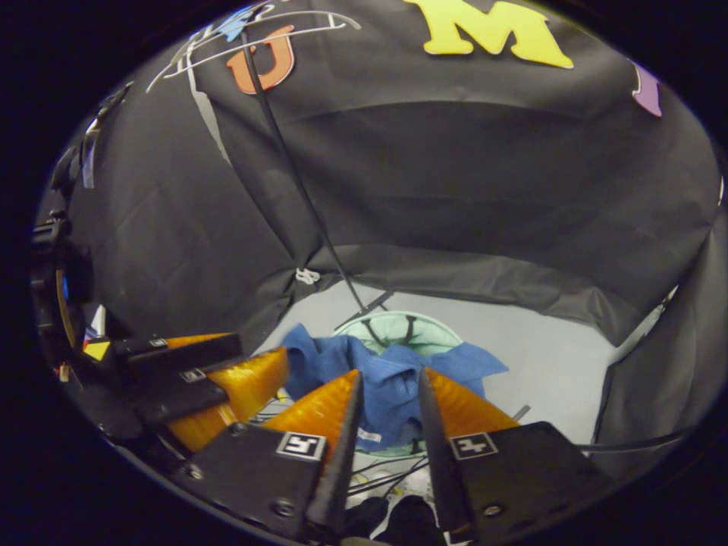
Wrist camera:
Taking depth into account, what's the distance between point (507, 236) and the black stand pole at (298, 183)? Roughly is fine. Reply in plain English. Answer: Approximately 60 cm.
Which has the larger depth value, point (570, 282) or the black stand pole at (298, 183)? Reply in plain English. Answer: My answer is point (570, 282).
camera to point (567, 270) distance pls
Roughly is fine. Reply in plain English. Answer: Roughly 60 cm from the viewpoint.
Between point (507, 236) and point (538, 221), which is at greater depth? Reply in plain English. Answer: It's point (507, 236).
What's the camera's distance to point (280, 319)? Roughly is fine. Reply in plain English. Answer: About 109 cm.
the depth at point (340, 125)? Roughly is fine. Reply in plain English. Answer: 53 cm.
